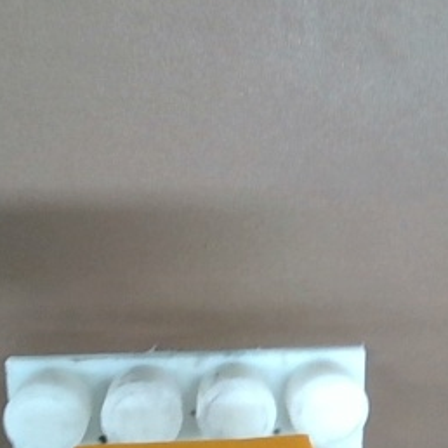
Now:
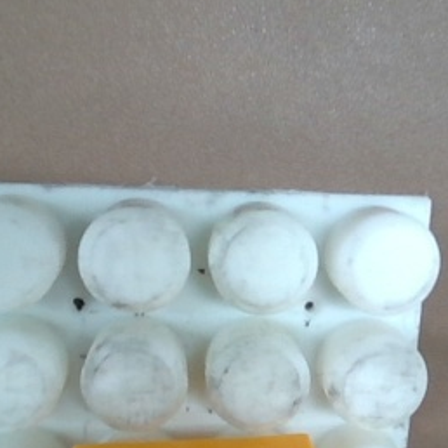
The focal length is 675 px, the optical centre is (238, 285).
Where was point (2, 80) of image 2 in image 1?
[39, 287]
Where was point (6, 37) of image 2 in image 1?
[39, 257]
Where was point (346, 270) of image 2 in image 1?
[297, 418]
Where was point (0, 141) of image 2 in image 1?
[40, 329]
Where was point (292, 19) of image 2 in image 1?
[249, 227]
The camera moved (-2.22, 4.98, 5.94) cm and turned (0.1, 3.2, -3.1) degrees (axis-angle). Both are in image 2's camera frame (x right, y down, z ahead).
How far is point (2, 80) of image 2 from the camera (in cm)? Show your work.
Same point in image 1: (39, 287)
Lens distortion: small
Without the rotation = (39, 287) rotated by (-0.1, -3.2, 3.1) degrees = (-3, 276)
Parallax in y = 276 - 80 = 196 px
Pixels from centre = 276 - 285 = -9 px
Depth = (focal length × move down - pixels from centre × move ahead) / parallax = (675 × 4.98 - (-9) × 5.94) / 196 = (3361.5 - (-53.46)) / 196 = 3414.96 / 196 = 17.4 cm
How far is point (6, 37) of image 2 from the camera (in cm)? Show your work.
Same point in image 1: (39, 257)
Lens distortion: small
Without the rotation = (39, 257) rotated by (-0.1, -3.2, 3.1) degrees = (-1, 246)
Parallax in y = 246 - 37 = 209 px
Pixels from centre = 246 - 285 = -39 px
Depth = (focal length × move down - pixels from centre × move ahead) / parallax = (675 × 4.98 - (-39) × 5.94) / 209 = (3361.5 - (-231.66)) / 209 = 3593.16 / 209 = 17.2 cm
